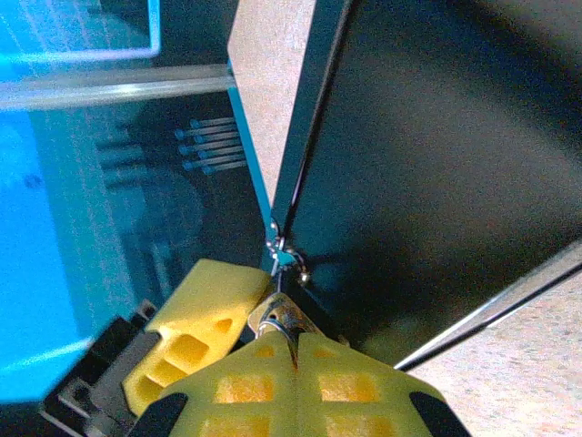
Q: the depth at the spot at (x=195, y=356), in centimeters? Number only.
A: 11.5
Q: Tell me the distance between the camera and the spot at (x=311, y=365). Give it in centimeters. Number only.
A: 7.3
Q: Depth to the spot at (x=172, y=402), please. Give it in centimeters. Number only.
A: 6.0
